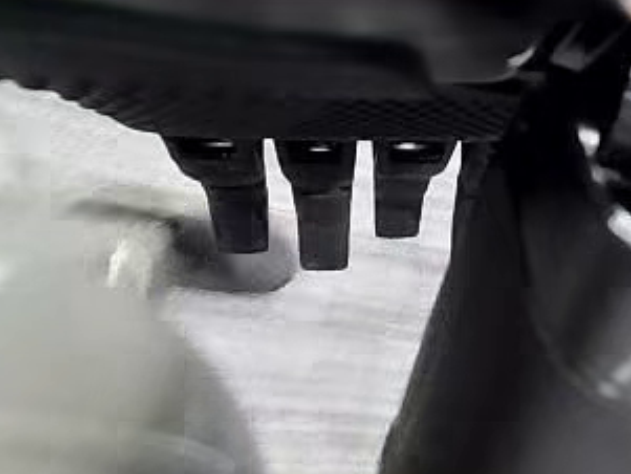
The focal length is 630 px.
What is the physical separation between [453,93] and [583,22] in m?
0.021

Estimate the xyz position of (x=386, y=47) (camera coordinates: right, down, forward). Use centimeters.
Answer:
(0.7, -1.9, 6.2)

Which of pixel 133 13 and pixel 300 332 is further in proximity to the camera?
pixel 300 332

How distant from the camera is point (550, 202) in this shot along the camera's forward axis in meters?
0.073

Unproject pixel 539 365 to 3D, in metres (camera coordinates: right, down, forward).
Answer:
(0.028, 0.016, 0.078)

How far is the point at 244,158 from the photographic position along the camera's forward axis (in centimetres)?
13.9

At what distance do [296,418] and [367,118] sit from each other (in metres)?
0.592

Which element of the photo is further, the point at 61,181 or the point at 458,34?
the point at 61,181

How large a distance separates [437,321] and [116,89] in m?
0.057

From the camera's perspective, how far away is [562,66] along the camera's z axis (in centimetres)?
6.9

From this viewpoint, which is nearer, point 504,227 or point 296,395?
point 504,227

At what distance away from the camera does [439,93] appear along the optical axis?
0.076m

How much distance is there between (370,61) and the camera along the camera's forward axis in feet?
0.214

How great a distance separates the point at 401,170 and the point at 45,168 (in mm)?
495

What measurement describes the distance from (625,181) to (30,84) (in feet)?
0.225

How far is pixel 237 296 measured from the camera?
61.6cm

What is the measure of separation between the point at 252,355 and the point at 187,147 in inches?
20.30

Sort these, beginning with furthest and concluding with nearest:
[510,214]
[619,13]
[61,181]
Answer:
1. [61,181]
2. [510,214]
3. [619,13]

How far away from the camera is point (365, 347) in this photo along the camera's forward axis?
65.9 cm

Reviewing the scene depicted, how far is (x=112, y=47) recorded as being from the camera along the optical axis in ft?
0.217

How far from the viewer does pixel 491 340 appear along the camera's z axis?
8.5cm

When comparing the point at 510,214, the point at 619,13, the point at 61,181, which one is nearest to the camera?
the point at 619,13

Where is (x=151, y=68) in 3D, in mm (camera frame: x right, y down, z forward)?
(-17, -18, 70)
